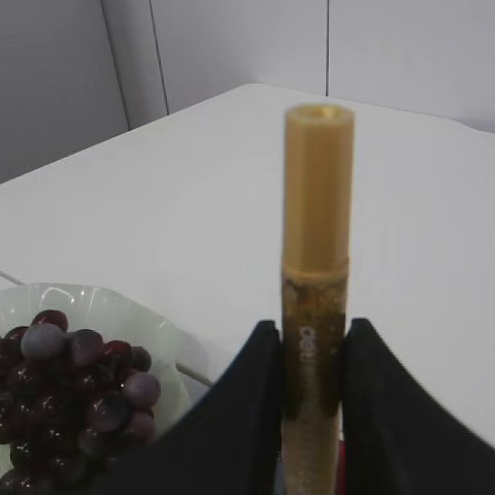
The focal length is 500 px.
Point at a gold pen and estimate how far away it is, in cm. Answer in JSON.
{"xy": [318, 129], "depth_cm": 8.5}
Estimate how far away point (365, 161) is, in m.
0.661
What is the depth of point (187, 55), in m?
1.026
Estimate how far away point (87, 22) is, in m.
1.073
